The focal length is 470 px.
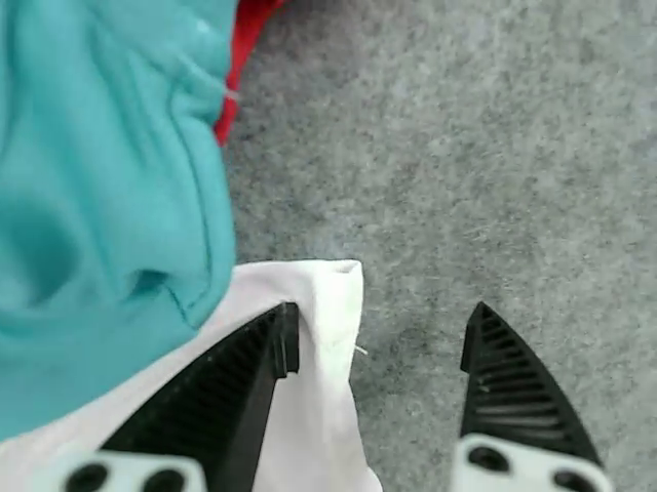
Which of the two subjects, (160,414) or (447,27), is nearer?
(160,414)

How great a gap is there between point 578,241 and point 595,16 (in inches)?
2.41

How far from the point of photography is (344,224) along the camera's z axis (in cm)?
12.3

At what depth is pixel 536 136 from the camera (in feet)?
0.412

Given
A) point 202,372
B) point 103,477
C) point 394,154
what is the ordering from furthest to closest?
1. point 394,154
2. point 202,372
3. point 103,477

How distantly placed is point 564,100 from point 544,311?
2.48 inches

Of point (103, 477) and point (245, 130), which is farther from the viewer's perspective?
point (245, 130)

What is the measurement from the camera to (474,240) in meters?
0.132

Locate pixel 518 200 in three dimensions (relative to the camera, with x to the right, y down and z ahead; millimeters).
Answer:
(56, -12, 131)

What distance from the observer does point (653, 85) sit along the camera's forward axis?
0.419 feet

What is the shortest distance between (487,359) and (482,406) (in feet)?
0.051

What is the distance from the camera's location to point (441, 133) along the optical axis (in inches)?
4.71

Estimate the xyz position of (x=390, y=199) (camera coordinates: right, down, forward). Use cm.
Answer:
(1.9, -1.1, 12.3)

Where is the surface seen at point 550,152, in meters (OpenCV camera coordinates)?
(0.063, -0.025, 0.128)

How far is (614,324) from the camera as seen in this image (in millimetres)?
154

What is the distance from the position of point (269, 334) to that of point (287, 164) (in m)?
0.042

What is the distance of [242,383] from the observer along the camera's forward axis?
97 millimetres

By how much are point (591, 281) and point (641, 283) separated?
1.9cm

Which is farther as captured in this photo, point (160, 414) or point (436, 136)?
point (436, 136)

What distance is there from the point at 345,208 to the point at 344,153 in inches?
0.56

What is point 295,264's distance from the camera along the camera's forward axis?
120 mm

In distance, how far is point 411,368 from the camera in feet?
0.467

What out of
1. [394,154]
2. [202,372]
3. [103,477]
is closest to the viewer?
[103,477]
